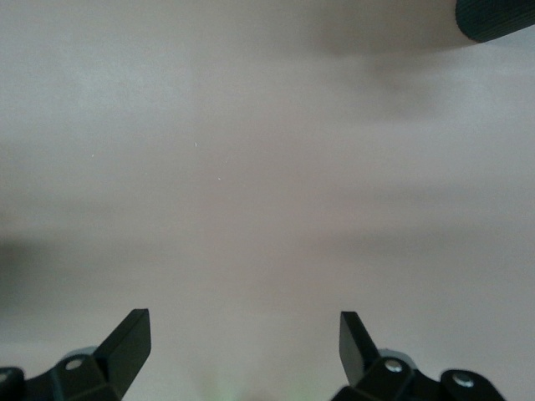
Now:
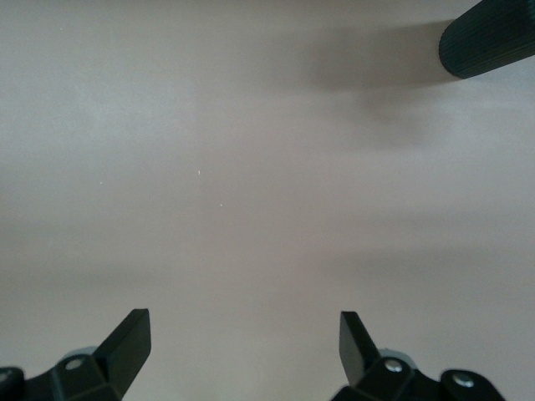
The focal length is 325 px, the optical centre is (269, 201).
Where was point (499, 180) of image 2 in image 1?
[512, 154]
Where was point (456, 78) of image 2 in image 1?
[473, 42]
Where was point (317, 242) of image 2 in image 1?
[319, 218]
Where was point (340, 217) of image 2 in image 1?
[343, 192]
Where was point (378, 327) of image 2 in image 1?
[379, 304]
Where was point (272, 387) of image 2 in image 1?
[271, 362]
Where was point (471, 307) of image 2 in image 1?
[475, 284]
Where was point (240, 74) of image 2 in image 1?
[238, 37]
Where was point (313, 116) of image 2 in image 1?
[316, 84]
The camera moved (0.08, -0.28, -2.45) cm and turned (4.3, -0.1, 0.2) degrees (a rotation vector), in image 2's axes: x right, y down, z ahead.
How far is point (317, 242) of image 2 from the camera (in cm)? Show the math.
Same point in image 1: (319, 218)
Lens distortion: small
With the camera's turn undone = (319, 218) rotated by (-4.3, 0.1, -0.2) degrees = (320, 242)
Shift in x = 320 − 317 = 3 px, too small to triangulate
Depth ≈ 58.1 cm
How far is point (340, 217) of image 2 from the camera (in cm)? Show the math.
Same point in image 1: (343, 192)
Lens distortion: small
With the camera's turn undone = (343, 192) rotated by (-4.3, 0.1, -0.2) degrees = (344, 216)
Shift in x = 344 − 340 = 4 px, too small to triangulate
Depth ≈ 57.2 cm
